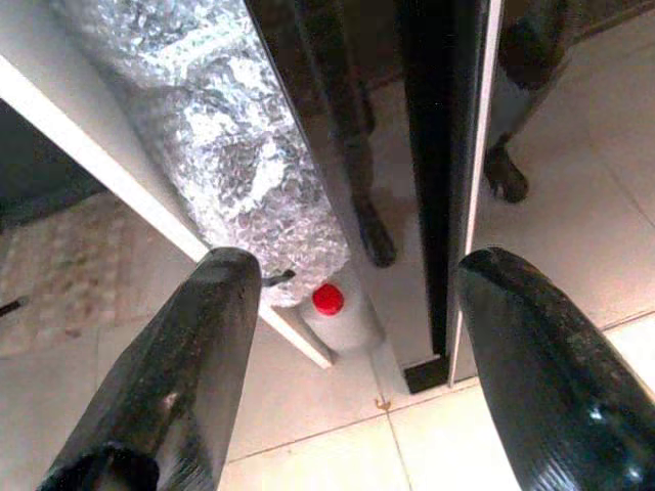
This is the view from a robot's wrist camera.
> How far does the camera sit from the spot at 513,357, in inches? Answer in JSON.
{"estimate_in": 3.0}
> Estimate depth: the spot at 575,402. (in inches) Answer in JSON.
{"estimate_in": 2.3}
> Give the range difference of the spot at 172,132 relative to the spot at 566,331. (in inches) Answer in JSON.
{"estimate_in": 7.4}
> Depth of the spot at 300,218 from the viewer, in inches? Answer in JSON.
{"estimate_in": 11.3}
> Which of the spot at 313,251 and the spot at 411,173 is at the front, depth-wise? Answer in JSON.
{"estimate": "spot at 411,173"}
